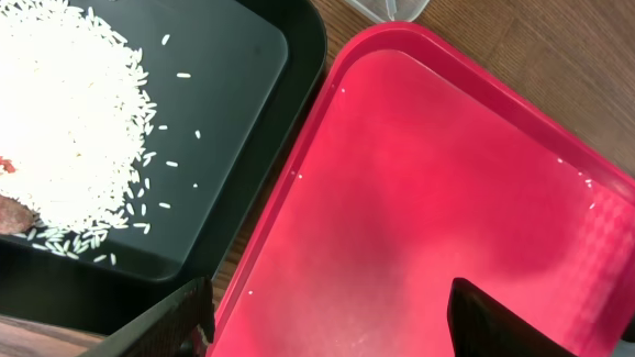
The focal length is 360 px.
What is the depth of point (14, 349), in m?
0.197
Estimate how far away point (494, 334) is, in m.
0.069
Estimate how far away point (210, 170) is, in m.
0.205
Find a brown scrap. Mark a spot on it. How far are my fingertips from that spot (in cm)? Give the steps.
Where the fingertips would meet: at (329, 296), depth ≈ 9.5 cm
Brown scrap: at (3, 210), depth ≈ 16.5 cm
Forward = object depth - fingertip depth = 16.5 - 9.5 = 7.0 cm
Right of the fingertips ≈ -15.3 cm
Down from the fingertips ≈ -1.5 cm
Distance = sqrt(forward^2 + right^2 + down^2) = sqrt(7.0^2 + (-15.3)^2 + (-1.5)^2) = 16.9 cm
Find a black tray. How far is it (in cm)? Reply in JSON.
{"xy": [240, 37], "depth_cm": 19.3}
